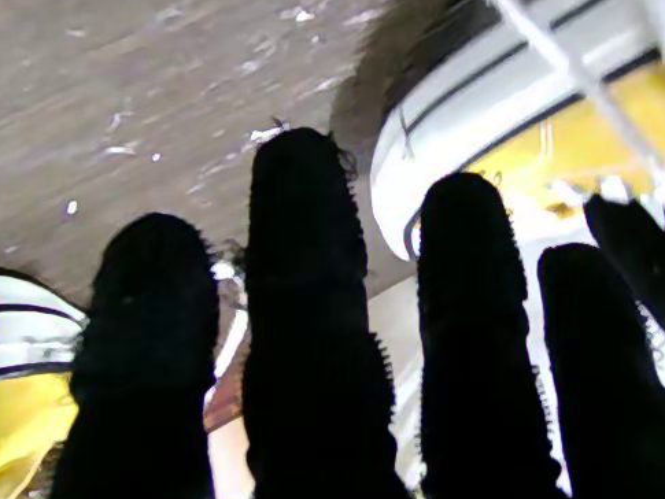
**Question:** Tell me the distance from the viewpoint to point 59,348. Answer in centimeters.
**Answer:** Its depth is about 24.3 cm.

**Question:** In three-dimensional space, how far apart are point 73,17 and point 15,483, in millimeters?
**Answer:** Around 132 mm, point to point.

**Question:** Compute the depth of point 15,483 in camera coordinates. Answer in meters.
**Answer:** That's 0.225 m.

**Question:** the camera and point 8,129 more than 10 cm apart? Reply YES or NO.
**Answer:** YES.

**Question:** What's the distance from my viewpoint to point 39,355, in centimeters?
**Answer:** Close to 23.6 cm.

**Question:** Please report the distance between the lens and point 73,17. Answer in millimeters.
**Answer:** Roughly 163 mm.

